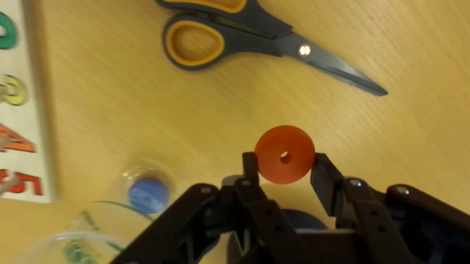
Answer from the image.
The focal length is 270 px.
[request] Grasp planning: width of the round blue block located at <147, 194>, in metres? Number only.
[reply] 0.038
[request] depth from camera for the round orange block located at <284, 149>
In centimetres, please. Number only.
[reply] 16.0
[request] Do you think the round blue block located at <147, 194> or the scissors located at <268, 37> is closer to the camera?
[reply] scissors
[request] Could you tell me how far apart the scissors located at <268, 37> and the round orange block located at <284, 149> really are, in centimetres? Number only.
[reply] 9.3
